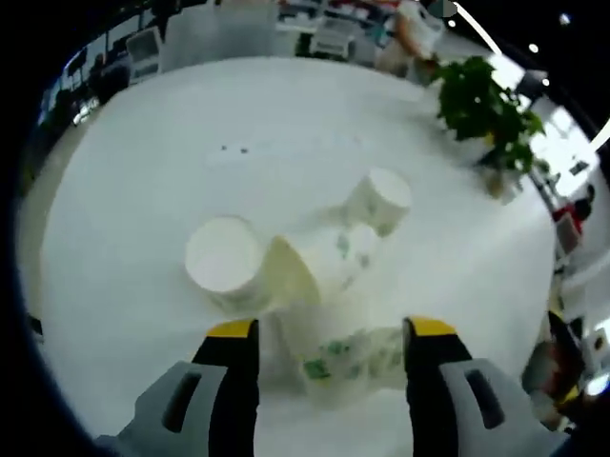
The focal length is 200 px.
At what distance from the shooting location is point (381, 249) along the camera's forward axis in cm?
24.4

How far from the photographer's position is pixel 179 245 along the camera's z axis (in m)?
0.180

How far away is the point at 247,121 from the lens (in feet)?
0.983

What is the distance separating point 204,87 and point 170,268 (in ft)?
1.540

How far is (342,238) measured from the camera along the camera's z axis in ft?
0.539

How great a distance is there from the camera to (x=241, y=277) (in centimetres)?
11.0

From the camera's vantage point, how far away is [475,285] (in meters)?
0.262

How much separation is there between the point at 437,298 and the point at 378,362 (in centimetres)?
15.3

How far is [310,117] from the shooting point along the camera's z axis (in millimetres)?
347

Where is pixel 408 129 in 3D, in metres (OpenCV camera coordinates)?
(0.210, -0.267, 0.441)

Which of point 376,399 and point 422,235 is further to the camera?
point 422,235

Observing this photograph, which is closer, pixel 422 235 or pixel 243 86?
pixel 422 235

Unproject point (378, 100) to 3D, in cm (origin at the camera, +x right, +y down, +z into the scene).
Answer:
(15.6, -39.7, 49.5)

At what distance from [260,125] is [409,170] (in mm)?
280

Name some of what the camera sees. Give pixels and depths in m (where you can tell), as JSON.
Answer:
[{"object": "table", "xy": [143, 143]}, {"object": "toppled cup", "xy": [347, 358], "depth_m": 0.121}]

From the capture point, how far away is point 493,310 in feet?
0.817

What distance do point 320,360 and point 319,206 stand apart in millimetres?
179

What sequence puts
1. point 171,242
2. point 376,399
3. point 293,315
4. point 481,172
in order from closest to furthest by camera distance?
point 293,315 → point 376,399 → point 171,242 → point 481,172
